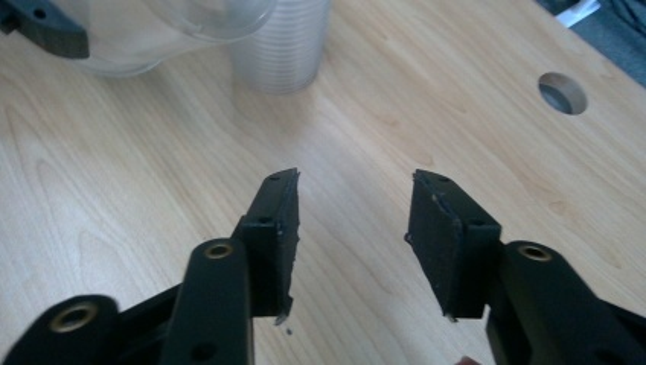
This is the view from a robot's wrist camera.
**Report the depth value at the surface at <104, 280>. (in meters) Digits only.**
0.189

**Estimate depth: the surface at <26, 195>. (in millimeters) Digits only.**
202

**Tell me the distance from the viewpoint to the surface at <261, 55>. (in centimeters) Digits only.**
22.2

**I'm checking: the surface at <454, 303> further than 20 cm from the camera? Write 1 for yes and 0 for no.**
0

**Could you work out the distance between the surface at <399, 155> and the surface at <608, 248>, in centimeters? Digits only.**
17.2

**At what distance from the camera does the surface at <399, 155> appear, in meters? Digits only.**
0.254

